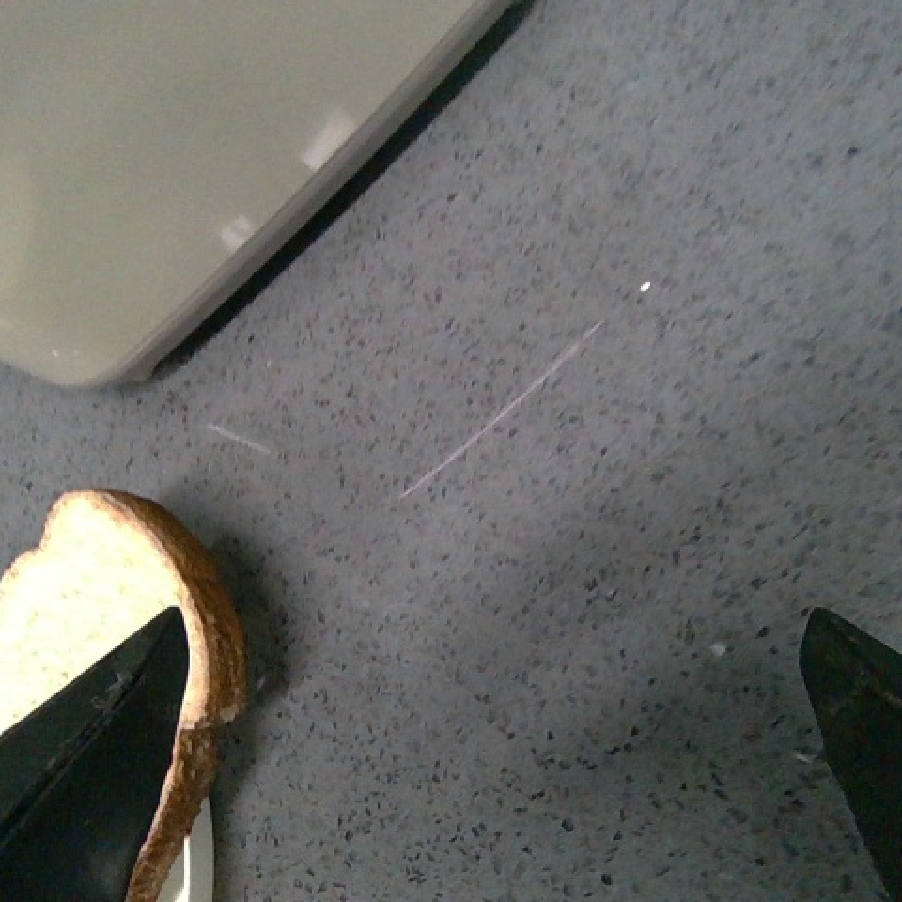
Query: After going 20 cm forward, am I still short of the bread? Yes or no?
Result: no
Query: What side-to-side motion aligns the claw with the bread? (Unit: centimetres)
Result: 9 cm left
